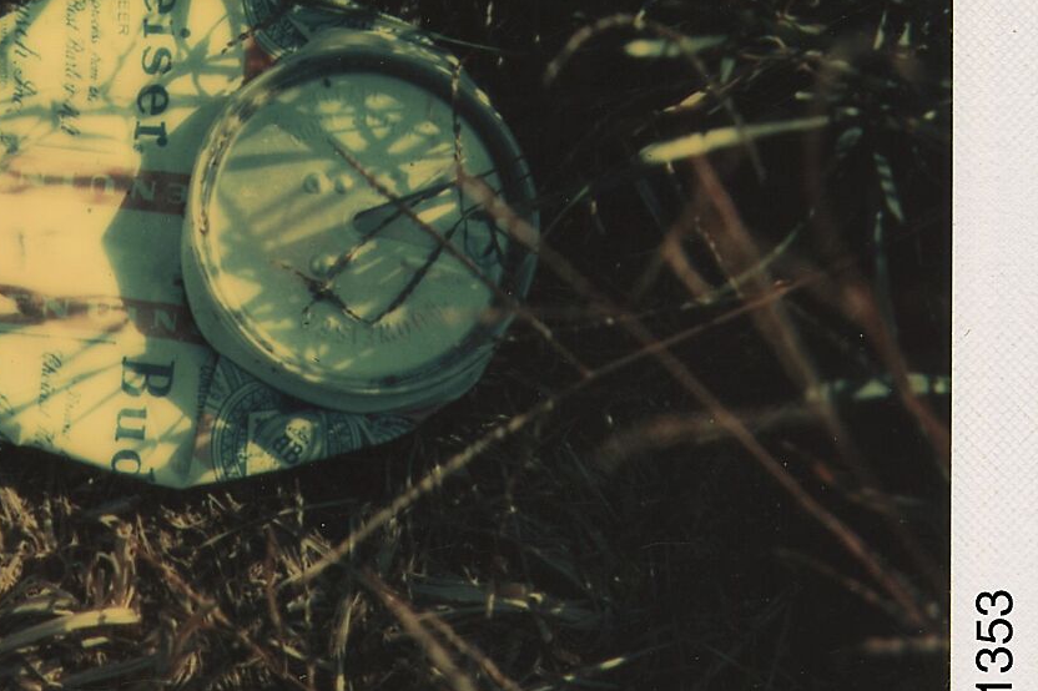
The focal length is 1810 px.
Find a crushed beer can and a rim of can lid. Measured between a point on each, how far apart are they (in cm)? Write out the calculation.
Crushed beer can: pixel (181, 231), depth ~ 31.4 cm
Rim of can lid: pixel (367, 347), depth ~ 30.8 cm
Offset across the image ~ 3.7 cm
Depth offset = 31.4 - 30.8 = 0.6 cm
Straight-line distance = sqrt(offset across the image**2 + depth offset**2) = sqrt(3.7**2 + 0.6**2) = 3.7 cm
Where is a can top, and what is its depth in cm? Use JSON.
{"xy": [359, 226], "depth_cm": 30.8}
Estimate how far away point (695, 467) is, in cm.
31.9
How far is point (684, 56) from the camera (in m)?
0.312
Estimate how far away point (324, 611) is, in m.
0.318
